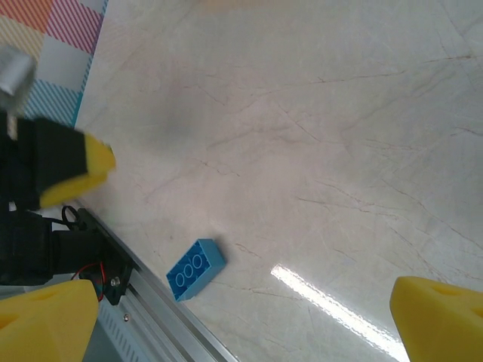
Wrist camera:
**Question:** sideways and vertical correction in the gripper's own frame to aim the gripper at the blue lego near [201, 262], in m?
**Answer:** 0.036 left, 0.119 down

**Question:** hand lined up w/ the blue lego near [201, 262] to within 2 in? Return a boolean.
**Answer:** false

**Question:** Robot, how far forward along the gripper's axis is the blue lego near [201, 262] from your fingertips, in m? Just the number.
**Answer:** 0.150

